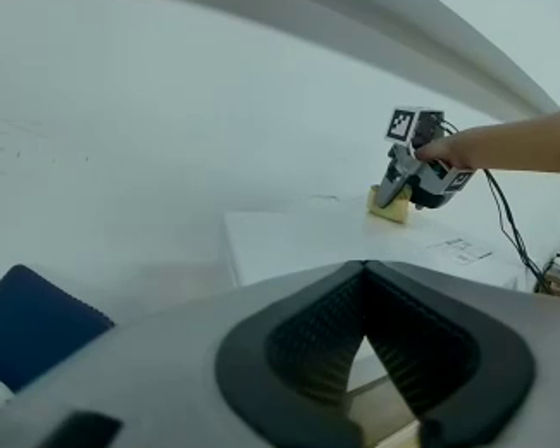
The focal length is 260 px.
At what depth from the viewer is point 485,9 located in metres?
0.394

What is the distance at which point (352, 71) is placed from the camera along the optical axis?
0.520 m

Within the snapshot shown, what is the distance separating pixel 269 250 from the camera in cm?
33.6

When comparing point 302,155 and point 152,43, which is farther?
point 302,155

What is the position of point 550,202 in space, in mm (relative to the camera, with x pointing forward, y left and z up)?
(1251, -1886, -1)

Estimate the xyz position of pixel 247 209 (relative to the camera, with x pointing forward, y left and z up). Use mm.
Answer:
(570, 69, 30)

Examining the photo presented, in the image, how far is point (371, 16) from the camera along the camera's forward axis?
472 mm

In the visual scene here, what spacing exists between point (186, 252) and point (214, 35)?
0.431 m

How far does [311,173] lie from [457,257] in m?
0.356

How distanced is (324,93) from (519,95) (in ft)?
3.452

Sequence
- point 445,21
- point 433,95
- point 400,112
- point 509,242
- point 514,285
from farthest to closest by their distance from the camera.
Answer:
1. point 509,242
2. point 433,95
3. point 445,21
4. point 400,112
5. point 514,285

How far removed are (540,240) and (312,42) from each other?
2.069 meters

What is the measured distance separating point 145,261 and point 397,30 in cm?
81.1

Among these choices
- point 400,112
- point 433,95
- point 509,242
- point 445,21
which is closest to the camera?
point 400,112

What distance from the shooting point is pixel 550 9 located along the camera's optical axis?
489 mm

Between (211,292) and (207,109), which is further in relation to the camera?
(211,292)

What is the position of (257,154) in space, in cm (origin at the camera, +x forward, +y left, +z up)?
(53.4, 4.9, 14.0)

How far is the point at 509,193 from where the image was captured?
0.967 metres

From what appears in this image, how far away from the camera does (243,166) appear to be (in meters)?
0.535

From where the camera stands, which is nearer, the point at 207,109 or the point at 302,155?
the point at 207,109

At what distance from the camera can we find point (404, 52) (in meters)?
0.535

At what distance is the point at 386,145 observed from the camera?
2.049ft

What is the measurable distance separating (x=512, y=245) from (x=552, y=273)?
1229 mm
